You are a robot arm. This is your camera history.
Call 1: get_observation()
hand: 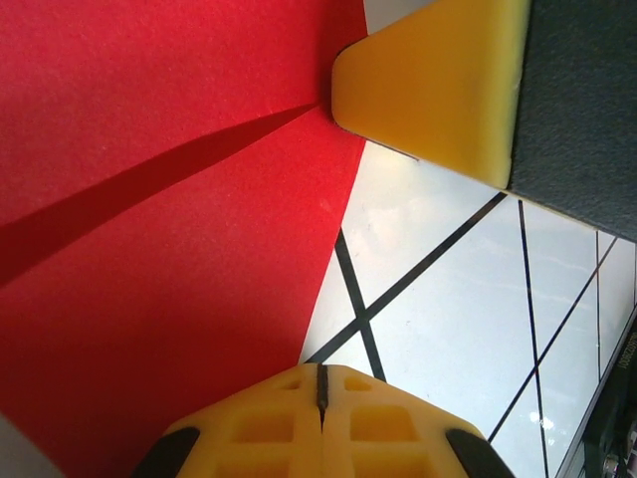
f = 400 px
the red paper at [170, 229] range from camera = 6.8 cm
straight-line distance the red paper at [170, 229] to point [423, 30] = 5.6 cm
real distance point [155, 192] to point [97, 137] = 1.2 cm
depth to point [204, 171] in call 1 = 7.1 cm
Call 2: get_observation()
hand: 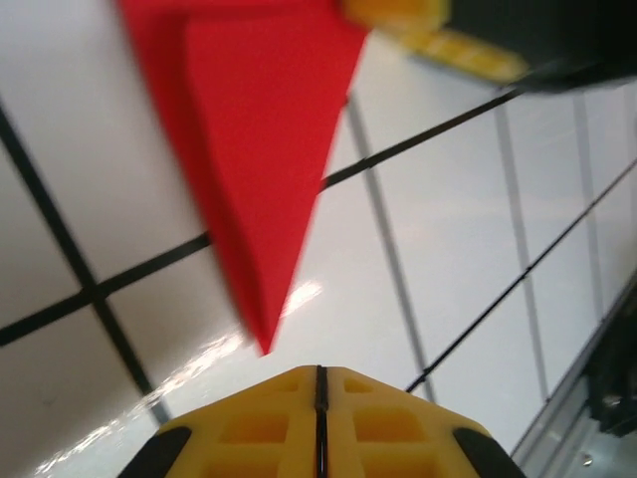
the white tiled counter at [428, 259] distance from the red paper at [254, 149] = 9.7 cm
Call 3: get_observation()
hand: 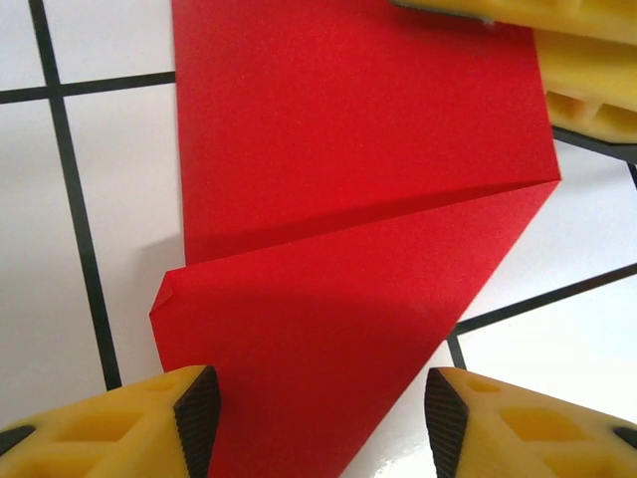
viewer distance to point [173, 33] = 12.4 cm
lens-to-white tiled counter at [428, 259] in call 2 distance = 17.4 cm
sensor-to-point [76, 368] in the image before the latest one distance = 9.6 cm
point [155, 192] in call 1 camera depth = 6.6 cm
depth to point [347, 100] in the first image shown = 8.2 cm
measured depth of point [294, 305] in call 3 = 10.2 cm
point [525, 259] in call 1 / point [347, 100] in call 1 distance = 13.0 cm
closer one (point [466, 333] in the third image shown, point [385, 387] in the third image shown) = point [385, 387] in the third image shown
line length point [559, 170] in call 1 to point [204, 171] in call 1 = 6.0 cm
